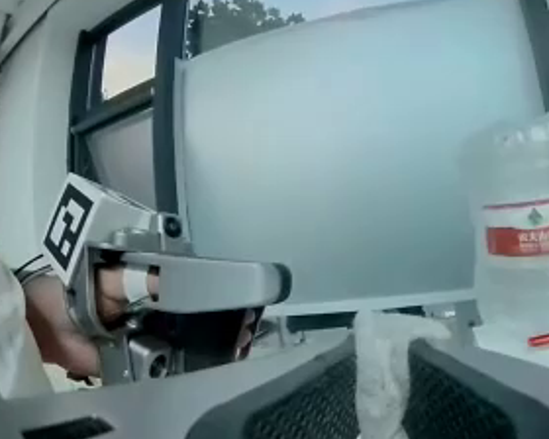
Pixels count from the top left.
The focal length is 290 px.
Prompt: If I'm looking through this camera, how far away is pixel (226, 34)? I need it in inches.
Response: The camera is 55.8 inches from pixel (226, 34).

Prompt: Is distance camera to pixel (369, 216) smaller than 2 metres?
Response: yes

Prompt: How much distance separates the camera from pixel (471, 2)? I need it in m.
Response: The camera is 0.822 metres from pixel (471, 2).

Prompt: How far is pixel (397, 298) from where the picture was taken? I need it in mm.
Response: The depth is 1081 millimetres.

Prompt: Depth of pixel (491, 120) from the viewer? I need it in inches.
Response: About 33.3 inches from the camera.

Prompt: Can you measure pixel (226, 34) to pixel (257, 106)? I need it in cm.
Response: Somewhere around 48.5 centimetres.

